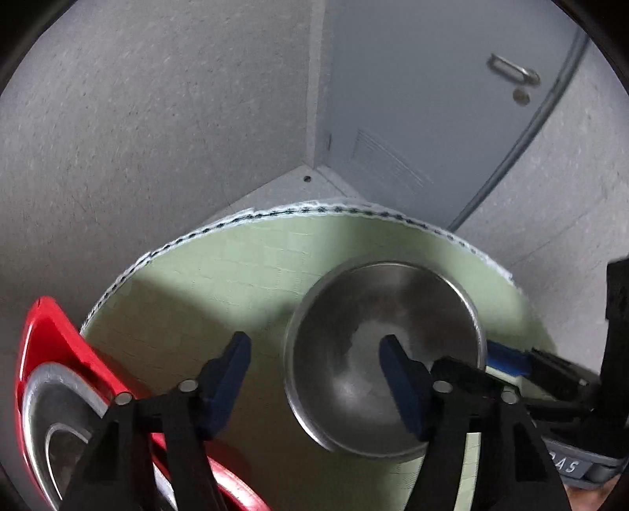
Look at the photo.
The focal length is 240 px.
Question: Could you estimate how far the surface at 511,201 is from the camera in centimeters? Answer in JSON.
Answer: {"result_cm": 50.2}

Question: What's the distance to the surface at 317,173 from the camera position in centimeters? Answer in JSON.
Answer: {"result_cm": 106.3}

Question: Give the depth of the surface at 400,190 relative to the camera. Answer in centimeters. Answer in JSON.
Answer: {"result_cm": 89.8}

